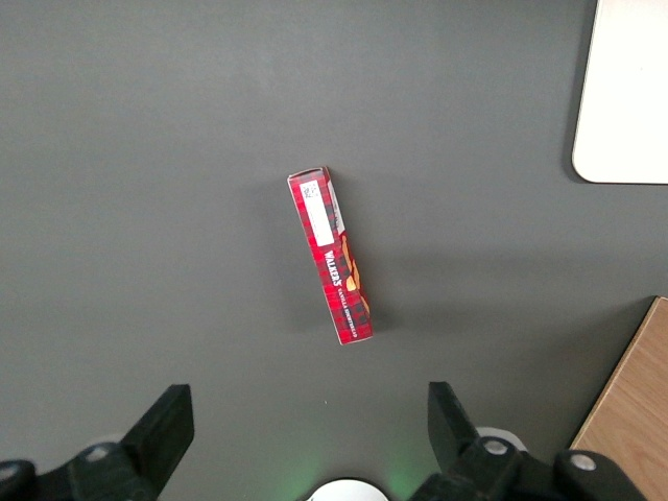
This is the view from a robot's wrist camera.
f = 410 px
Prompt: How far away from the viewer does the red cookie box located at (334, 256) sit (centimeters)? Answer in JSON.
Response: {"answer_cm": 46.2}

